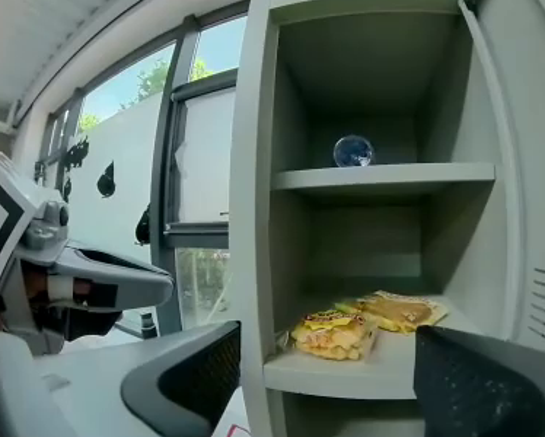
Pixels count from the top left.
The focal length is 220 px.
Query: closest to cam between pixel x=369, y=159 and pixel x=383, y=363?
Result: pixel x=383, y=363
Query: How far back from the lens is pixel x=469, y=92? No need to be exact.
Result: about 19cm
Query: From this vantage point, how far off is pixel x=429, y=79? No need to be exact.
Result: about 32cm
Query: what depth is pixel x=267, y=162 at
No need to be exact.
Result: about 23cm
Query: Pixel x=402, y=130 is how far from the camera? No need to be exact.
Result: about 50cm
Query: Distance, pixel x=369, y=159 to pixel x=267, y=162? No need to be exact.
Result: about 15cm
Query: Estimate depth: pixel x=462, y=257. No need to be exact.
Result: about 25cm
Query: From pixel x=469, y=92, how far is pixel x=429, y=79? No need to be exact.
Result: about 18cm
